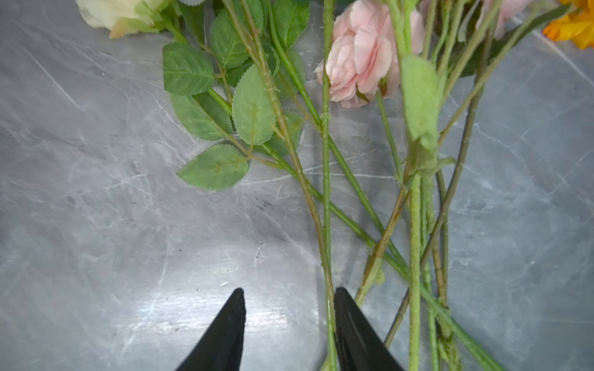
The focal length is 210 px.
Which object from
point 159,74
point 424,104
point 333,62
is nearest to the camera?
point 424,104

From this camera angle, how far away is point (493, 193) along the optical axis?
0.615 ft

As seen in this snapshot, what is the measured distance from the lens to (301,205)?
0.173 m

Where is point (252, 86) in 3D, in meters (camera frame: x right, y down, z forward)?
(-0.026, -0.062, 0.149)

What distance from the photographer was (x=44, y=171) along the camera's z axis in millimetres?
160

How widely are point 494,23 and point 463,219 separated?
142 millimetres

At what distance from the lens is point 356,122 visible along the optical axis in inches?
7.16

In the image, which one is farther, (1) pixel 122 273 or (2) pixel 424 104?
(1) pixel 122 273

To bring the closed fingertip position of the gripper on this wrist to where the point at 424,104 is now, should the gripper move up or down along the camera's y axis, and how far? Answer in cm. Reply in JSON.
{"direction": "up", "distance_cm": 8.1}

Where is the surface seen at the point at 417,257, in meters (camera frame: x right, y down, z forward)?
(0.085, 0.049, 0.138)

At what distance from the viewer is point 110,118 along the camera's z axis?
16.6cm

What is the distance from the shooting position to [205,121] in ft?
0.521

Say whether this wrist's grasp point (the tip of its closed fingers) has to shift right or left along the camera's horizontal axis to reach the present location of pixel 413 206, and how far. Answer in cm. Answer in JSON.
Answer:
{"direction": "right", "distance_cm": 8.1}

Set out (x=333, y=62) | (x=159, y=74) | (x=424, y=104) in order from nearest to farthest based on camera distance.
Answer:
(x=424, y=104) < (x=333, y=62) < (x=159, y=74)

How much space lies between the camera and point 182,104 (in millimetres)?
156

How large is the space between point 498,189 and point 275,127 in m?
0.206

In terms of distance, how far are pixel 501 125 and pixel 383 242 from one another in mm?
163

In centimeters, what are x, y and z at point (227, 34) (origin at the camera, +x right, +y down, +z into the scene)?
(-4.3, -9.3, 14.3)

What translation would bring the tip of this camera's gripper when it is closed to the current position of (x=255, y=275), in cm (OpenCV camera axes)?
(-2.7, 2.2, 7.2)

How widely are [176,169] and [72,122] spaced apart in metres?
0.087

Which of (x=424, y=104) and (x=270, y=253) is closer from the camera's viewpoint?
(x=424, y=104)

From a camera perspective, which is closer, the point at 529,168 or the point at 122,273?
the point at 122,273

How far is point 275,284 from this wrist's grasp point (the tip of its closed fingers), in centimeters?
7.9

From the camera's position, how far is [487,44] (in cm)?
14.8

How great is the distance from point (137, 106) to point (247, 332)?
19.0 cm

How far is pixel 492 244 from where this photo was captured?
0.604 feet

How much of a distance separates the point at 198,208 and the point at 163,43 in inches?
5.20
